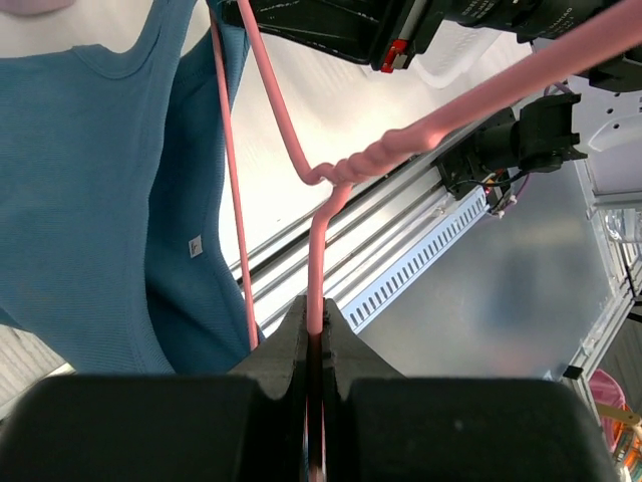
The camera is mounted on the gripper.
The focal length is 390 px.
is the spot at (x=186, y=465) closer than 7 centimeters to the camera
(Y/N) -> Y.
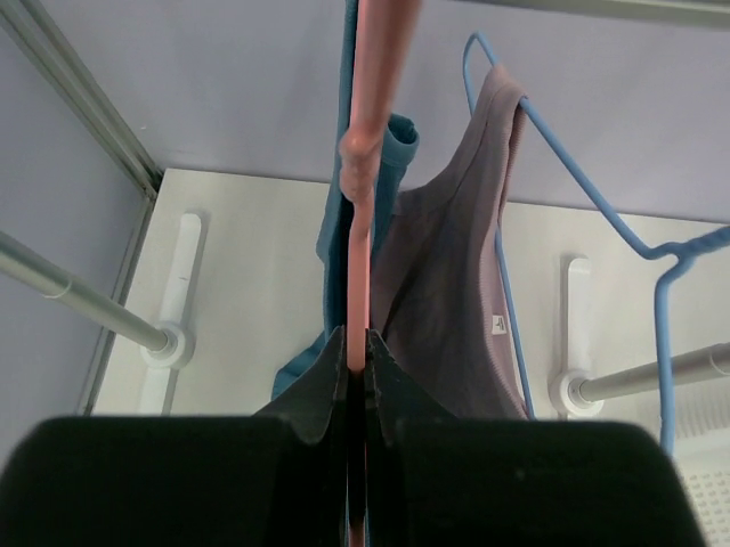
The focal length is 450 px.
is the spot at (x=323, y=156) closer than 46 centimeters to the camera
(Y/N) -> N.
